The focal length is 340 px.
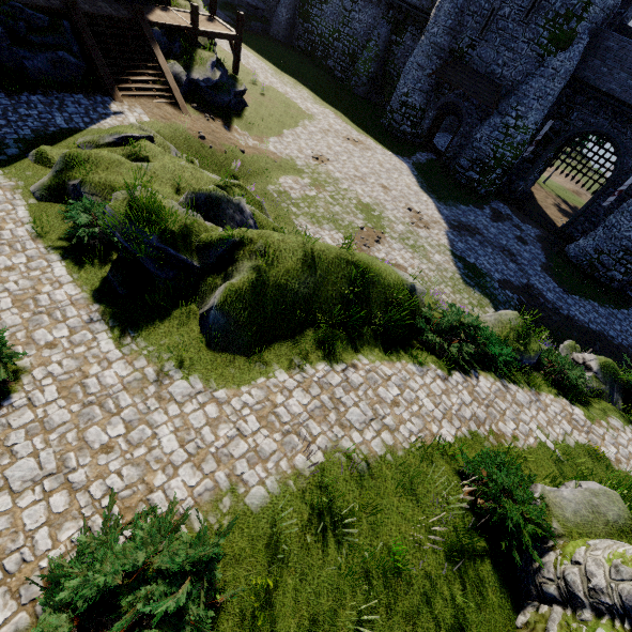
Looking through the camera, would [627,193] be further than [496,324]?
Yes

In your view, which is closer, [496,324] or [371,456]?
[371,456]

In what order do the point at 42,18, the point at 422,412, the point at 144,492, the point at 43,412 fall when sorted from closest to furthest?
the point at 144,492 < the point at 43,412 < the point at 422,412 < the point at 42,18

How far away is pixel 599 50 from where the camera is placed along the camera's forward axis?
75.7 feet

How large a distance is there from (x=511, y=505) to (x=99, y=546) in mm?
7371

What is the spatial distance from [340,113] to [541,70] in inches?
567

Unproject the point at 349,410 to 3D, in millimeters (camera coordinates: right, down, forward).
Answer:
(768, 2187, 7918)

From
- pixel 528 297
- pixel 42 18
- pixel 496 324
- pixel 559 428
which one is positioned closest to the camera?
pixel 559 428

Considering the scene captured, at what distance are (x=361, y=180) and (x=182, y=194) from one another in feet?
45.3

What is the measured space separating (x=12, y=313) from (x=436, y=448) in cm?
1010

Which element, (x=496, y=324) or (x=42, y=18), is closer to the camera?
(x=496, y=324)

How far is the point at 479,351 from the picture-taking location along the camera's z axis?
11.0m

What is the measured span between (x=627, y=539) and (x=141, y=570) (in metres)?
8.86

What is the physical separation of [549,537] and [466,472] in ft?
6.39

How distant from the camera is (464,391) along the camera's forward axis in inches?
387

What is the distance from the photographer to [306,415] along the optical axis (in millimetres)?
7563

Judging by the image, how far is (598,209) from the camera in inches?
1041

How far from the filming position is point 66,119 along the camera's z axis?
13.6 m

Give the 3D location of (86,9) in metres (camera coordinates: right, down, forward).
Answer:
(-10.82, -14.42, 16.14)

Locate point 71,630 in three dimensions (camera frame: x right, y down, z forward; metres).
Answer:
(-3.09, 3.97, 4.24)

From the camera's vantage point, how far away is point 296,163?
21287 mm

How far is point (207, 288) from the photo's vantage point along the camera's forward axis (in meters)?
8.88

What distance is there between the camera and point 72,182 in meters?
10.5
